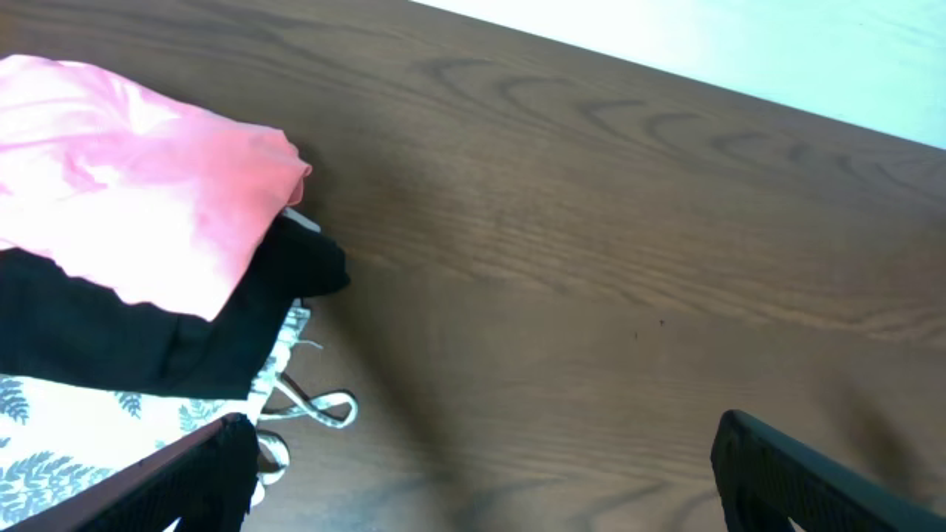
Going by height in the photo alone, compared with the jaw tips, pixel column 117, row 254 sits higher.
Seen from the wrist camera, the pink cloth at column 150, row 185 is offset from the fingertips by 18.4 cm left.
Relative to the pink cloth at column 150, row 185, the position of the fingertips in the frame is lower.
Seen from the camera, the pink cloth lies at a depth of 26.9 cm.
